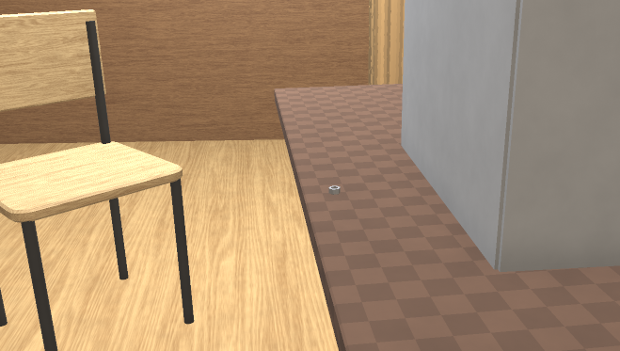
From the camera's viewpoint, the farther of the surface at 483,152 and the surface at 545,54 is the surface at 483,152.
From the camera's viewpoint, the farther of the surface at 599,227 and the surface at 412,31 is the surface at 412,31.
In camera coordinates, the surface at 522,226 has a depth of 54.5 cm.
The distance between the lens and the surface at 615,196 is 54.2 cm.
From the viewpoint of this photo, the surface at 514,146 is 52.1 cm away.
